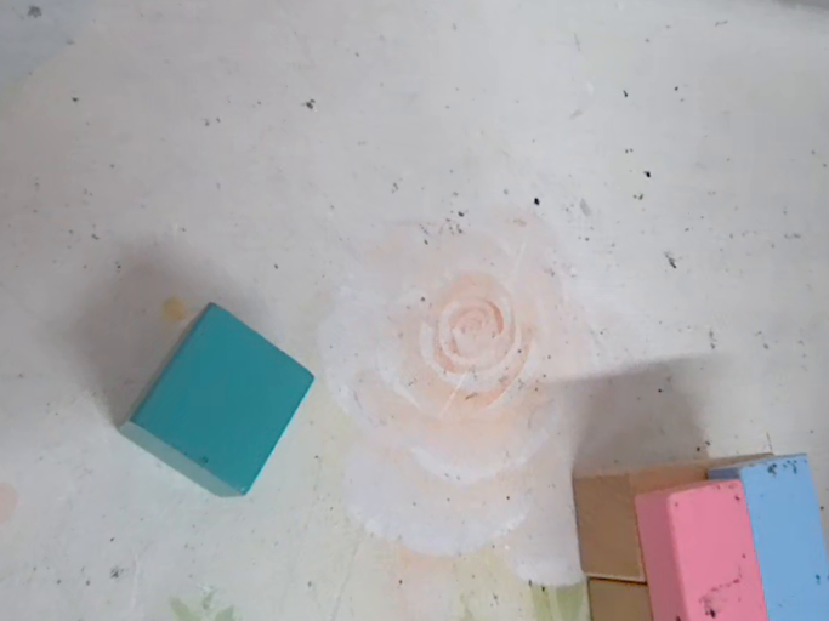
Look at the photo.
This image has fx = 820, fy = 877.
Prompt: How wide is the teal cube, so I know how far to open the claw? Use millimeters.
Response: about 29 mm

